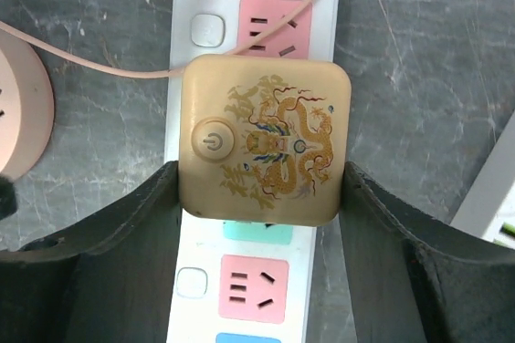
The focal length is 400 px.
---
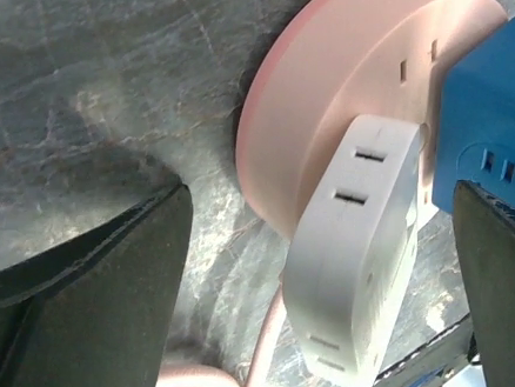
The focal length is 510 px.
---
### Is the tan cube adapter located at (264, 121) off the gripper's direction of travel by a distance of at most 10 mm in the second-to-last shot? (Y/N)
N.

